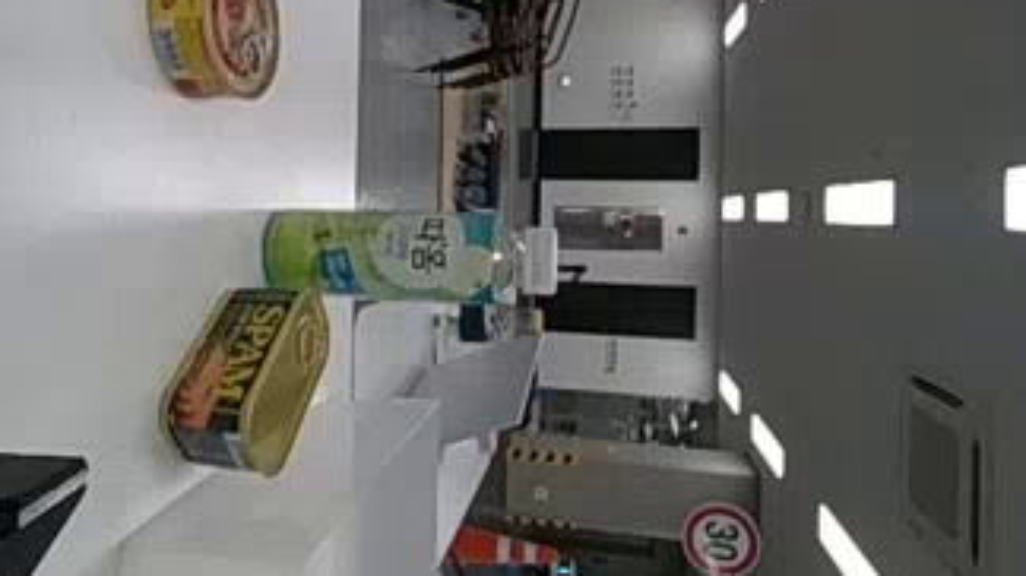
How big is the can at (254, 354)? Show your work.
Real span ≈ 9.4 cm
Opposite edges: (211, 465), (280, 291)
Span in pixels = √((280 - 211)² + (465 - 291)²) = 187 px
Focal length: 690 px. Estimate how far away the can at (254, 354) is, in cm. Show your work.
Distance from the camera = focal length × real span / span in pixels = 690 × 9.4 / 187 = 34.7 cm
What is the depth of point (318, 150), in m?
0.518
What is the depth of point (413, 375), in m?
1.202
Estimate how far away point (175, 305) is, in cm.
34.5
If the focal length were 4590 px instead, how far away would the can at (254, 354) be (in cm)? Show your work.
Distance from the camera = focal length × real span / span in pixels = 4590 × 9.4 / 187 = 230.7 cm
